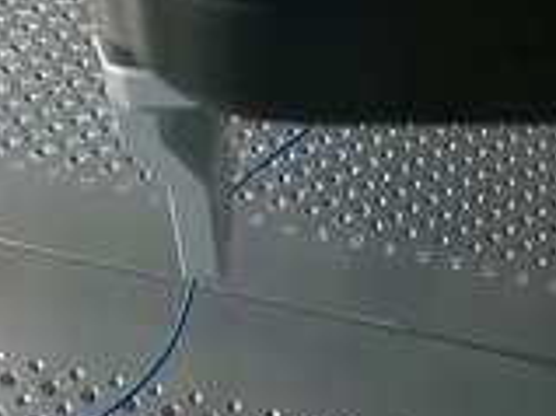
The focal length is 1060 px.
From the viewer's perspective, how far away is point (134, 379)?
21.07 inches

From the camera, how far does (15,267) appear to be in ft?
1.865

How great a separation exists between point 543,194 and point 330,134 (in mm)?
140

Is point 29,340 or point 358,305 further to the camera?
point 358,305

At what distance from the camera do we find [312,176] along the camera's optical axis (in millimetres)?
642

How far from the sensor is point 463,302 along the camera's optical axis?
0.596 m

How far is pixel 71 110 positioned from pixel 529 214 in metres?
0.287

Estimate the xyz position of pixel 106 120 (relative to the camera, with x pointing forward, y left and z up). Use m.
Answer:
(0.649, 0.103, 0.053)

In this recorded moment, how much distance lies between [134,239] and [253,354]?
0.097 m

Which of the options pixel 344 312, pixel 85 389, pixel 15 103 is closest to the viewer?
pixel 85 389

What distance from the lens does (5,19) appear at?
693 mm

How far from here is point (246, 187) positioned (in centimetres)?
62.8

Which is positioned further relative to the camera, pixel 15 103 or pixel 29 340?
pixel 15 103

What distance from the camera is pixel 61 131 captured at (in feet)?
2.089

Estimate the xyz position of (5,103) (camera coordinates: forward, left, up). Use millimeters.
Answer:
(644, 162, 63)

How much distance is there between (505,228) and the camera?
2.093 ft

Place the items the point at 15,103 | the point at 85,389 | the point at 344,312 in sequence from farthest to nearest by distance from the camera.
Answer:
the point at 15,103 → the point at 344,312 → the point at 85,389

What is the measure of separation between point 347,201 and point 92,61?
18.8 centimetres

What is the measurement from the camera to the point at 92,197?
607mm

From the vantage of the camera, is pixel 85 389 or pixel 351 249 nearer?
pixel 85 389

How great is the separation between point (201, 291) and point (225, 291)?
0.013m

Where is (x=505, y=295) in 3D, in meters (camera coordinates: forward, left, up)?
(0.604, -0.131, -0.050)

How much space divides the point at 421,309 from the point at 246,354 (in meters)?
0.105
